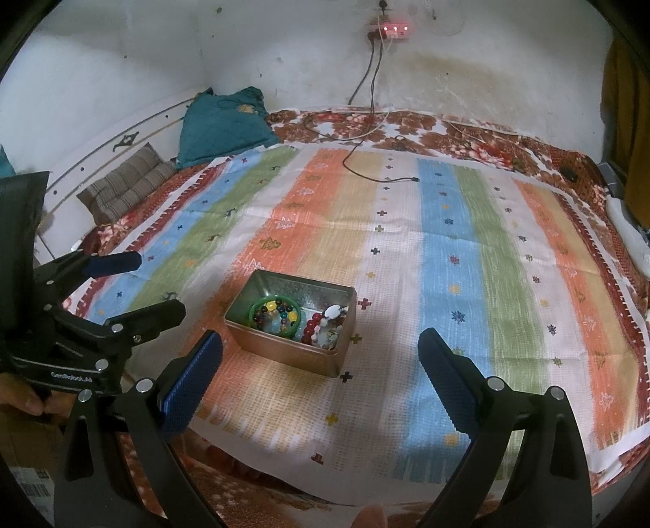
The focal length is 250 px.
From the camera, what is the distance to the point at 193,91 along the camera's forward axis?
92.6cm

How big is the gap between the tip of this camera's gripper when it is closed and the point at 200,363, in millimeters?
67

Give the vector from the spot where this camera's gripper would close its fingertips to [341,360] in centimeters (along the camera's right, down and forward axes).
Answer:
(1.9, 7.2, 14.4)

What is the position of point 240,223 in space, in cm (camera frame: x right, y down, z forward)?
(-18.0, -9.2, 51.1)

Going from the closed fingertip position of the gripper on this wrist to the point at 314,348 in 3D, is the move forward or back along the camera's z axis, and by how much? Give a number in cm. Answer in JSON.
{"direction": "forward", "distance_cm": 11.3}

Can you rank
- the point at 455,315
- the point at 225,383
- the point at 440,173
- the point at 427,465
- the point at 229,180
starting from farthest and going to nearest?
the point at 229,180
the point at 440,173
the point at 455,315
the point at 225,383
the point at 427,465

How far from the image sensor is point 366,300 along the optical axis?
1.178 feet

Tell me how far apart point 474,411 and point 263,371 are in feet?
0.90

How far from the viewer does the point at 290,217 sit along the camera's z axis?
1.678ft

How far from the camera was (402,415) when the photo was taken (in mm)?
232

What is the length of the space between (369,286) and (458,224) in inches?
9.96

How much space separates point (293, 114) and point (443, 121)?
2.189 ft

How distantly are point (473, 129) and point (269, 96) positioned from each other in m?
0.96

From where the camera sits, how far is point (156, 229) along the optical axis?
1.766ft

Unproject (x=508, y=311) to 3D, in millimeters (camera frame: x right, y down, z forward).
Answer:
(291, 72, 313)

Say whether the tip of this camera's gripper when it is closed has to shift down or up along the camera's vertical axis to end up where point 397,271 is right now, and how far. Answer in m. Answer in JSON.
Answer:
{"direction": "up", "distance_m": 0.028}

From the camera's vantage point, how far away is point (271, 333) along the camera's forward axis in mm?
328

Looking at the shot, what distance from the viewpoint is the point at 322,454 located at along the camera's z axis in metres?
0.20

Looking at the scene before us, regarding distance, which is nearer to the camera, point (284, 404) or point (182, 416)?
point (182, 416)

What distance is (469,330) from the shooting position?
0.985 ft

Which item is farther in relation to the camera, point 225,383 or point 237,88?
point 237,88

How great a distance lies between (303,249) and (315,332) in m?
0.17

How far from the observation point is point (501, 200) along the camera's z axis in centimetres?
52.5

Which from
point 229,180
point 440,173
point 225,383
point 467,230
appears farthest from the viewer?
point 229,180

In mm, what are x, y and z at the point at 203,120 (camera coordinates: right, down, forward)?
(-528, -634, 862)

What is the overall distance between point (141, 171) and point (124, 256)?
0.81 metres

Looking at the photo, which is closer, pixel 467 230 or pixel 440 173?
pixel 467 230
